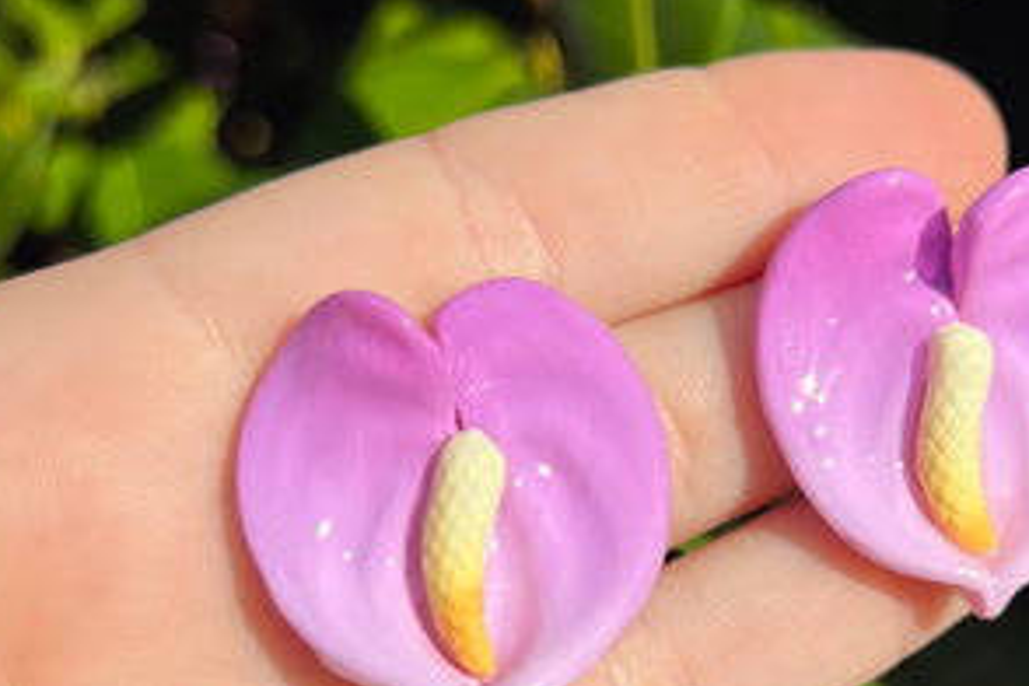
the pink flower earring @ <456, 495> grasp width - 37 millimetres
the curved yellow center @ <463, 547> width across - 6 millimetres
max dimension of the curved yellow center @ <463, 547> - 20 millimetres
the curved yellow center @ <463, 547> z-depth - 283 millimetres
